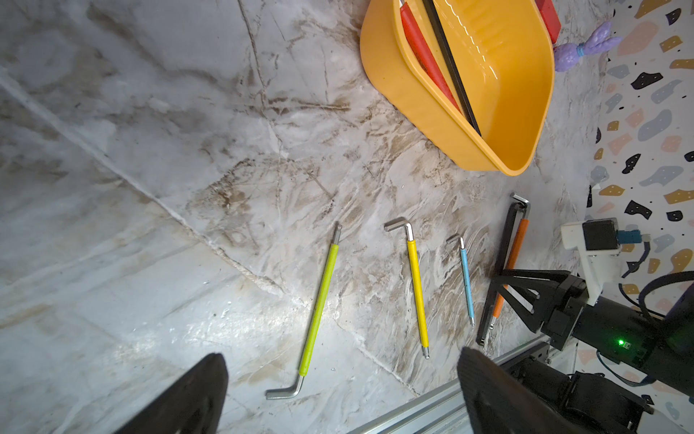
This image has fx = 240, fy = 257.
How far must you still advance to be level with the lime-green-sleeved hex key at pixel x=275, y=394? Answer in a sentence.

That'd be 7.4 cm.

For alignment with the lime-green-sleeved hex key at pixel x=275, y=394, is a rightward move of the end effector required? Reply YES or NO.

NO.

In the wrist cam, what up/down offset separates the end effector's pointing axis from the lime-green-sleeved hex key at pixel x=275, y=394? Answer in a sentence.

That's 14.4 cm down, gripper frame.

